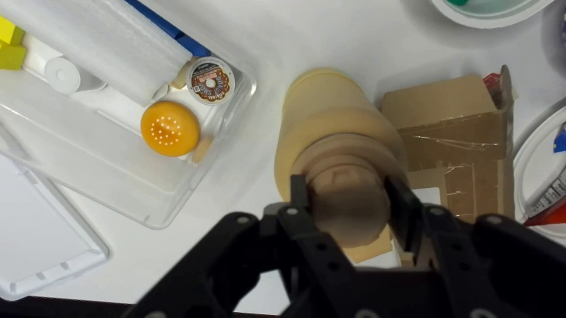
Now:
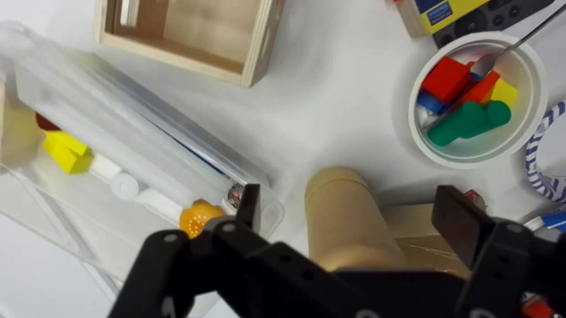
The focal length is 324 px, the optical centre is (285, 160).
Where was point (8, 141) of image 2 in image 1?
out of view
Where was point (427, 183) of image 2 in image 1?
[437, 66]
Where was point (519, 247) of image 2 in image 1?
on the gripper
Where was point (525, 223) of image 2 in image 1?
[555, 112]
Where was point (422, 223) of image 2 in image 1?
[432, 106]
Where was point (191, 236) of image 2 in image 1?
[156, 143]
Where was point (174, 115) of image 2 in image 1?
out of view
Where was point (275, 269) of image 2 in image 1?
on the gripper
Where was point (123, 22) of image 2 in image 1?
out of view
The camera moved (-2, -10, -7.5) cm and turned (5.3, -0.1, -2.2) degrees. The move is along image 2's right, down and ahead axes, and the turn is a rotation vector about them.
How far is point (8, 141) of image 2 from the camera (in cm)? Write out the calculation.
In image 1: out of view, so can't triangulate
Depth ≈ 40.4 cm
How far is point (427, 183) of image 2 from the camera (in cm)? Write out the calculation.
In image 1: (437, 66)
Lens distortion: small
Corrected for the turn = (437, 66) rotated by (-5.3, 0.1, 2.2) degrees = (437, 103)
Parallax in y = 103 - 183 = -80 px
Pixels from centre = 103 - 160 = -57 px
Depth = (focal length × move down - pixels from centre × move ahead) / parallax = (324 × (-10) - (-57) × (-7.5)) / (-80) = (-3240 - 427.5) / (-80) = -3667.5 / (-80) = 45.8 cm
